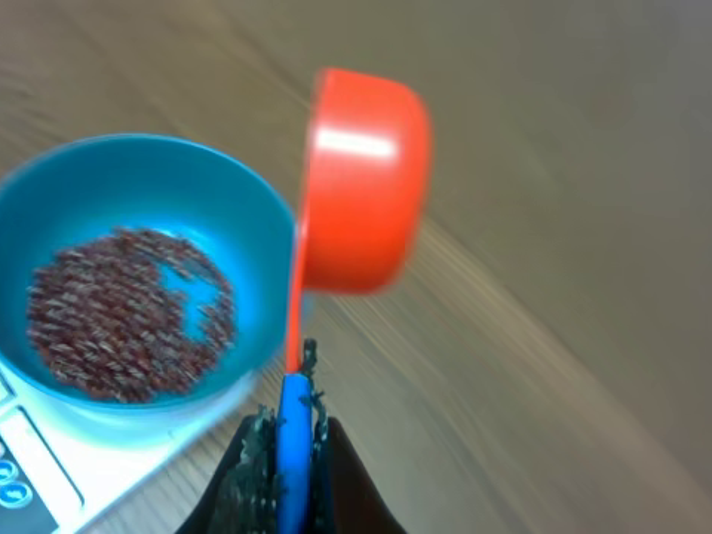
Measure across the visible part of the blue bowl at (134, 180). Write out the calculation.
Physical span ~ 15.8 cm
Opposite edges: (111, 409), (138, 134)
Apparent span = sqrt((138 - 111)**2 + (409 - 134)**2) = 276 px
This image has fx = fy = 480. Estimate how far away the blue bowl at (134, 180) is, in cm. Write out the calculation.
Depth = focal length * physical span / apparent span = 480 * 15.8 / 276 = 27.5 cm
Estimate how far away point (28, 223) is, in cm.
27.0
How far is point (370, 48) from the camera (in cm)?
44.7
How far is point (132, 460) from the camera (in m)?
0.264
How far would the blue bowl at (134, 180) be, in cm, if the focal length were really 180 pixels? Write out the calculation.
Depth = focal length * physical span / apparent span = 180 * 15.8 / 276 = 10.3 cm
